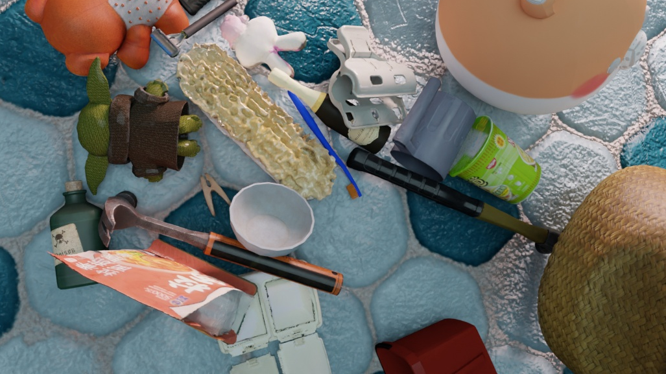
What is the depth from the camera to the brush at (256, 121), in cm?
80.6
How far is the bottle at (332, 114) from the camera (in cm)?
82.5
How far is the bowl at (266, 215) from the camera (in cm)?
74.7
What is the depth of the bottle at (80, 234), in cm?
75.5
